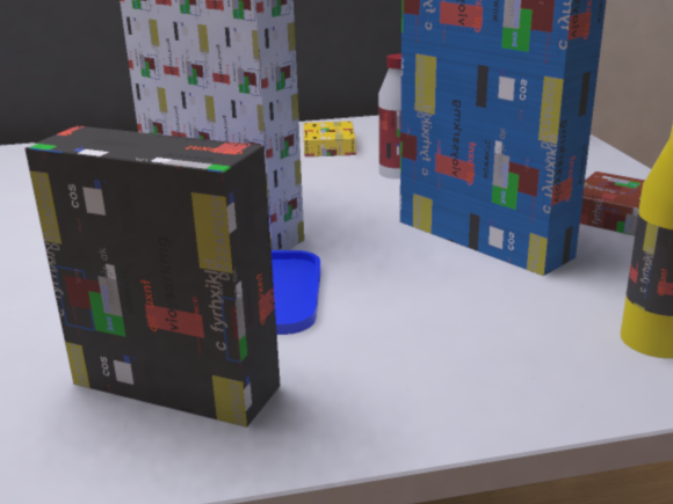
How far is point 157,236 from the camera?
1.736ft

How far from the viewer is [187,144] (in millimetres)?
539

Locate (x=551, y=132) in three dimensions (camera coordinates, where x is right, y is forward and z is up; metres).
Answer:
(0.199, 0.717, 0.110)

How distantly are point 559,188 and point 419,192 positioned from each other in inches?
6.83

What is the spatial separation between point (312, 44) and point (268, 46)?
57.8 cm

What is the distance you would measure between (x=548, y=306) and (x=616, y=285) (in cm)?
8.5

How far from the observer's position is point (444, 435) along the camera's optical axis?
56.0 cm

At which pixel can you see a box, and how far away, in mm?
(330, 139), 1122 mm

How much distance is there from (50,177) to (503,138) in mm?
426

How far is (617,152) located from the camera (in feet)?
3.667

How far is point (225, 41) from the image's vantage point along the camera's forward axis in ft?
2.474

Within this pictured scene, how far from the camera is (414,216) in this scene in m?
0.886

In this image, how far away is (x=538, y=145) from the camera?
2.401 feet

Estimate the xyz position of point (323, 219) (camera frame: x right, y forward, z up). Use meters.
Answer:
(-0.016, 0.922, 0.039)

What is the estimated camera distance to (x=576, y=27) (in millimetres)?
680
